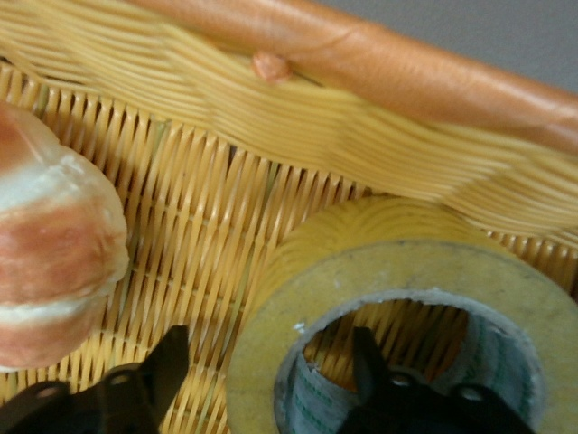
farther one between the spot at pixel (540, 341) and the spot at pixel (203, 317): spot at pixel (203, 317)
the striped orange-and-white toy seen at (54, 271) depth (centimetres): 10.2
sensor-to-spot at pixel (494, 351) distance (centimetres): 12.7
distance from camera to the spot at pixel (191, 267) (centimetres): 15.0
